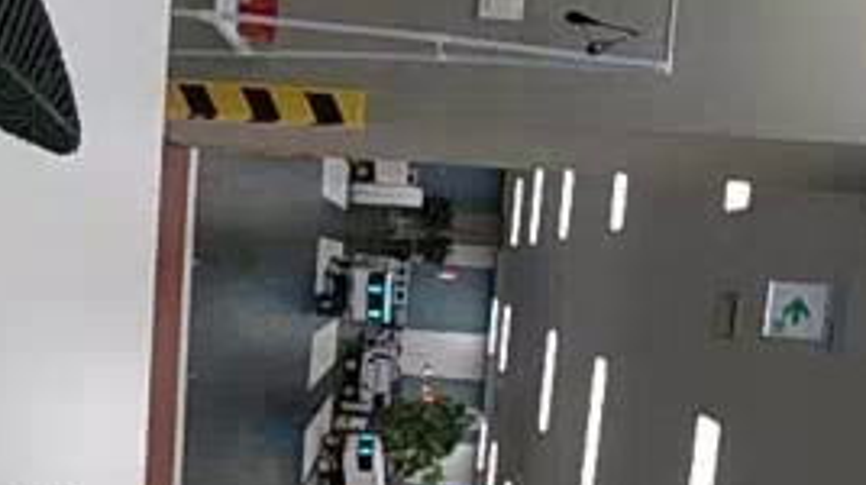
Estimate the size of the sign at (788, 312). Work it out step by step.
Physical size ~ 24.8 cm
Edges: (764, 312), (828, 312)
Size in the image = 828 - 764 = 64 px
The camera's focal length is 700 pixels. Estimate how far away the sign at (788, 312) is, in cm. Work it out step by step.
Distance = focal length * physical size / size in the image = 700 * 24.8 / 64 = 271.2 cm
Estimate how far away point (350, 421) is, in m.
9.186
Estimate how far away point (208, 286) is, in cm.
344.9
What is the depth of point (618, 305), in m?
6.036
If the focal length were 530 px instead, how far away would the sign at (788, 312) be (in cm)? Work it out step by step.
Distance = focal length * physical size / size in the image = 530 * 24.8 / 64 = 205.4 cm
